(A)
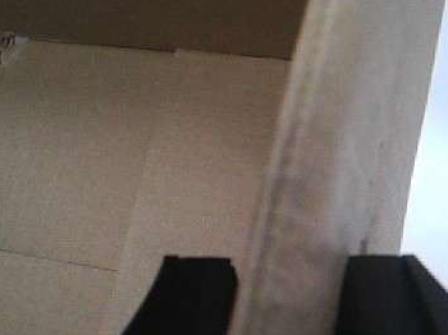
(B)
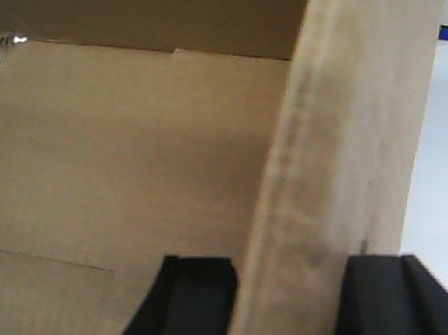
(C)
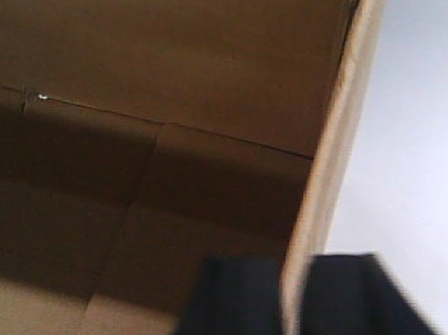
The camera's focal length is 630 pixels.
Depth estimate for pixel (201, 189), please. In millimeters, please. Around 463 millimeters.
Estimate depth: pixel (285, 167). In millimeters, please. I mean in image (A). Around 78 millimeters.
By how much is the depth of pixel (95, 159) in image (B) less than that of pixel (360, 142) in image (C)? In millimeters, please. 130 millimeters.
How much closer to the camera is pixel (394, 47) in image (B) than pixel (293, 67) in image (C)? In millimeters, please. 244 millimeters.
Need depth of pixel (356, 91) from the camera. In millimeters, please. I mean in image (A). Around 91 millimeters.
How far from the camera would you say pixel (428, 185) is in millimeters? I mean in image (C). Around 491 millimeters.
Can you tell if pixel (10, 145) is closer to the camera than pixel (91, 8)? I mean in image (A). No.
